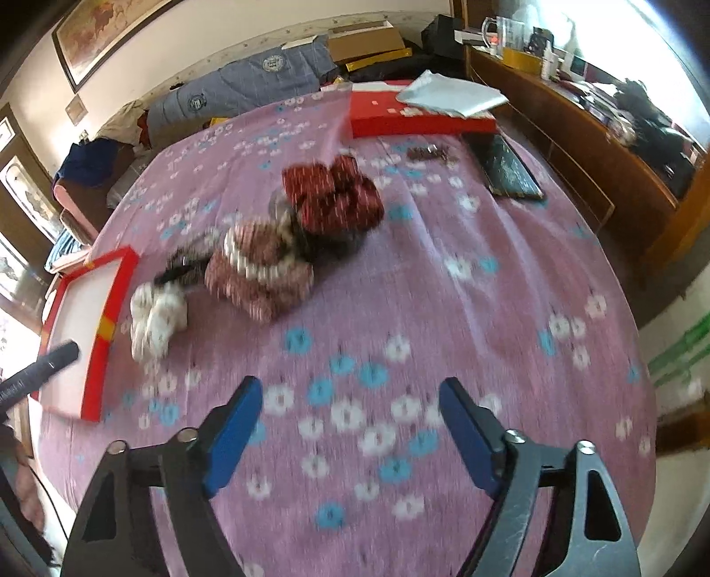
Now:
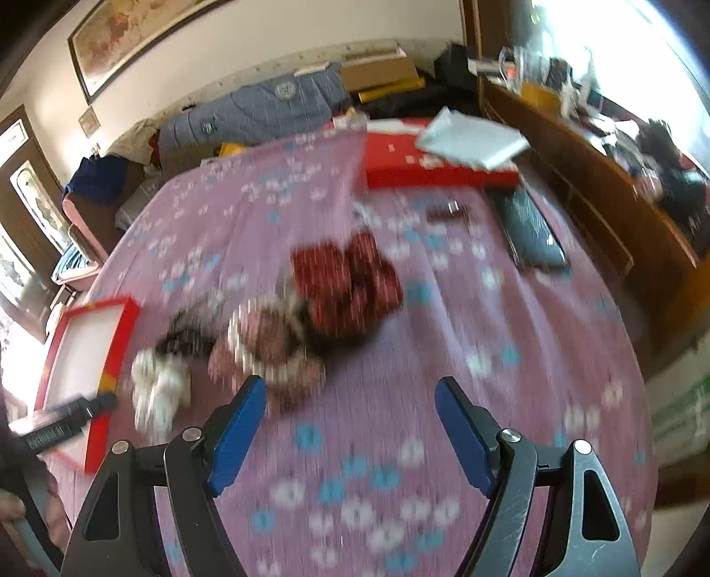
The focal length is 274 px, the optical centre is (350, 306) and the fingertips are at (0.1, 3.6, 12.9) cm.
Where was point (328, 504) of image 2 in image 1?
[317, 407]
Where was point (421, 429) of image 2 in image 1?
[406, 325]
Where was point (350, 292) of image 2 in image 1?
[334, 196]
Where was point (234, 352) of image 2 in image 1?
[229, 257]
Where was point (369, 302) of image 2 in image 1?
[351, 204]
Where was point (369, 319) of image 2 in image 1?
[351, 218]
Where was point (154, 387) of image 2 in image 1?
[152, 311]
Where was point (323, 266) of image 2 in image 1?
[310, 177]
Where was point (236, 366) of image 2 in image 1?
[231, 269]
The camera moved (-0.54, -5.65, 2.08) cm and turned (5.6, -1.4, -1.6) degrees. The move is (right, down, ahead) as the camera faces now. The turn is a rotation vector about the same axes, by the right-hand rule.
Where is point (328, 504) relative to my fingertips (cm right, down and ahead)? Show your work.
Match in image 1: (317, 407)
Lens distortion: too large to triangulate
Depth by eye ~ 16.6 cm
Right of the camera ~ -1.7 cm
Down from the camera ~ 15.0 cm
From the fingertips = (right, down, depth) - fingertips = (-1.7, 15.0, 16.6) - (0.1, 3.6, 12.9) = (-1.8, 11.4, 3.7) cm
Would the fingertips close on that exact spot? no
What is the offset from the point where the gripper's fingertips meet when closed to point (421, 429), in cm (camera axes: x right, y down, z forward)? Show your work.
Match in image 1: (406, 325)
Lens distortion: too large to triangulate
Depth by eye ~ 19.0 cm
Right of the camera ~ 5.5 cm
Down from the camera ~ 9.5 cm
From the fingertips = (right, down, depth) - fingertips = (5.5, 9.5, 19.0) - (0.1, 3.6, 12.9) = (5.4, 5.9, 6.1) cm
Would the fingertips close on that exact spot? no
